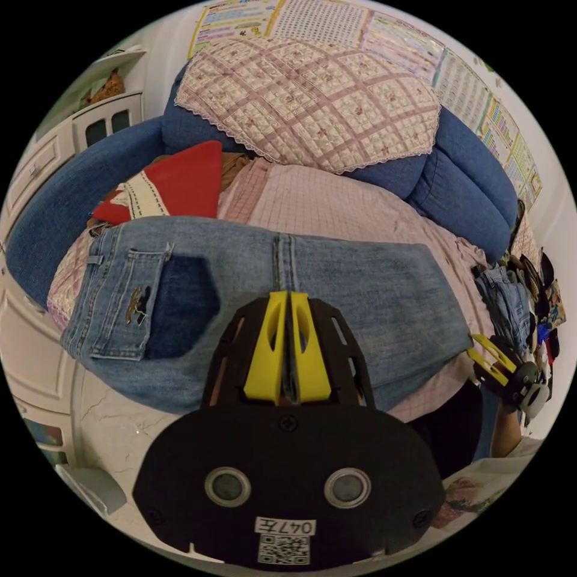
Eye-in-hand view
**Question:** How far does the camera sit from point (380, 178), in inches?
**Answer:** It's 17.6 in away.

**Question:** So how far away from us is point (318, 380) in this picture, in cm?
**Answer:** Approximately 6.7 cm.

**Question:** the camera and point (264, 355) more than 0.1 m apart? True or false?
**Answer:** false

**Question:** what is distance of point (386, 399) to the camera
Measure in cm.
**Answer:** Estimated at 16.7 cm.

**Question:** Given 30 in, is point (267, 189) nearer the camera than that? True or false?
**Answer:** true

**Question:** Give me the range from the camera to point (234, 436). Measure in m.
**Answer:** 0.042 m or so.

